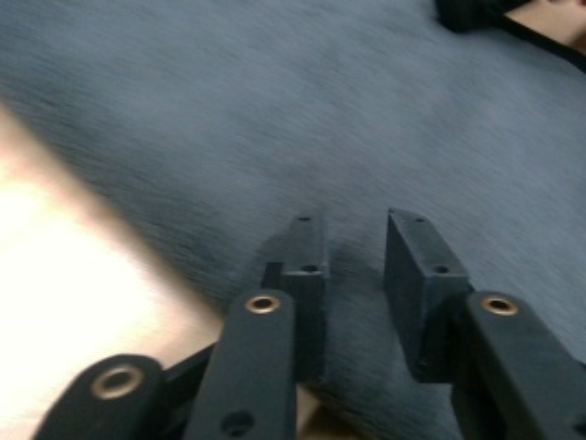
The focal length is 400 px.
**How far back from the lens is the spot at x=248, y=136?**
The depth of the spot at x=248, y=136 is 12.4 cm.

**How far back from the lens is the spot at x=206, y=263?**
The depth of the spot at x=206, y=263 is 10.0 cm.

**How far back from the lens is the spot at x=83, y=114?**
The depth of the spot at x=83, y=114 is 11.8 cm.

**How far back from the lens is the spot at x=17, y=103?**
The depth of the spot at x=17, y=103 is 11.9 cm.

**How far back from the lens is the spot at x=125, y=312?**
The depth of the spot at x=125, y=312 is 11.5 cm.

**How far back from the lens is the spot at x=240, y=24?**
The depth of the spot at x=240, y=24 is 15.8 cm.

